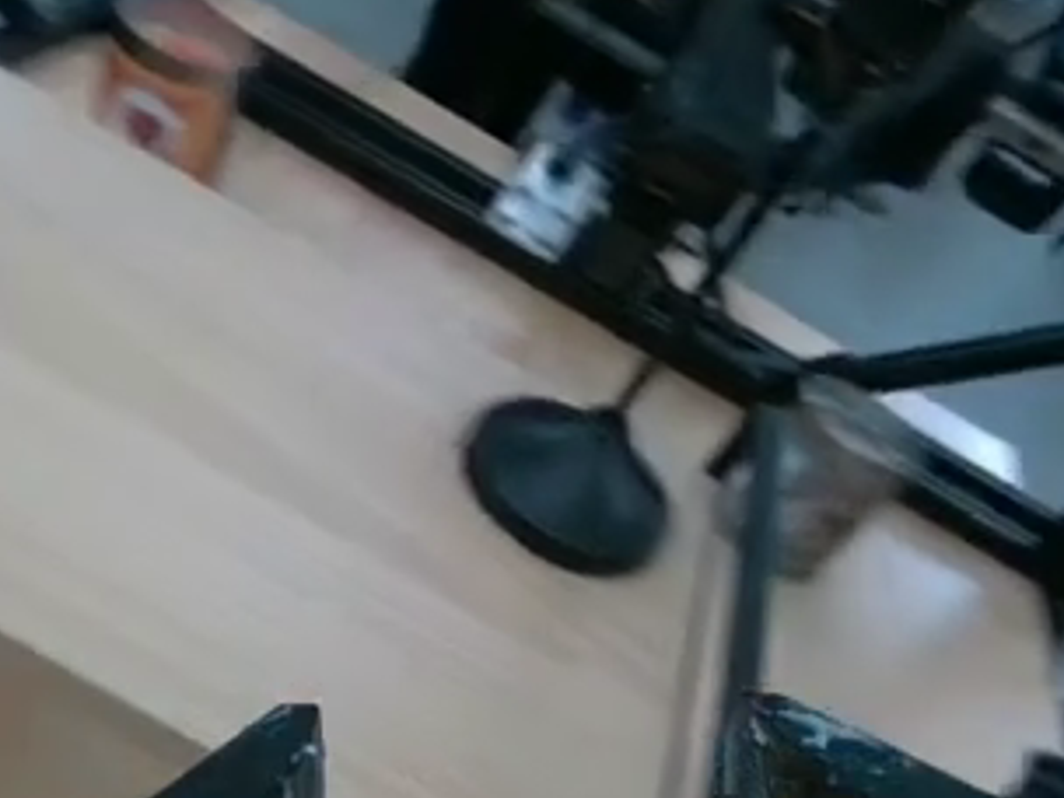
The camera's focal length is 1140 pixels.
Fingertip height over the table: 11.1 centimetres.
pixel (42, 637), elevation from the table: 0.0 centimetres.
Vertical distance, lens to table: 18.8 centimetres.
